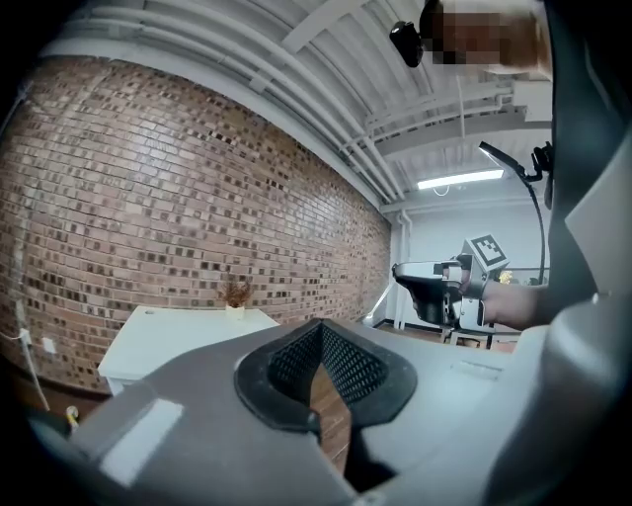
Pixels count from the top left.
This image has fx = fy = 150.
[request] Report the depth value at pixel (198, 148).
[reply] 0.72 m
[request] How much more remote from the camera is pixel (383, 212) than pixel (258, 138)?
[reply] 1.82 m
[request] Need depth of pixel (373, 234) from the camera.
[reply] 2.57 m
